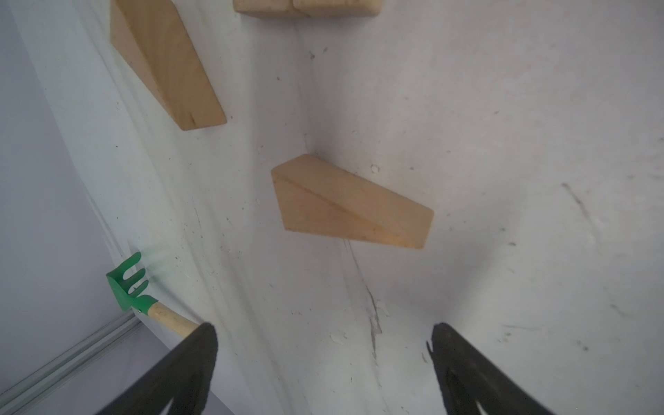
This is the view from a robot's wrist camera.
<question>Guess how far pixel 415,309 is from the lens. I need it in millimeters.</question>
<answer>About 122 mm.</answer>
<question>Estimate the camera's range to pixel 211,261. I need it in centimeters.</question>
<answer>About 22.1 cm.</answer>
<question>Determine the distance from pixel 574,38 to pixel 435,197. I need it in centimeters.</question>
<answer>About 5.5 cm.</answer>
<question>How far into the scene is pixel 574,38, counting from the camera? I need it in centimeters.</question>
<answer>About 6.2 cm.</answer>
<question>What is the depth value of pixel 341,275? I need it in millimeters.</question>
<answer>About 141 mm.</answer>
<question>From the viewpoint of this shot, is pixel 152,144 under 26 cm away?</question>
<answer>Yes.</answer>
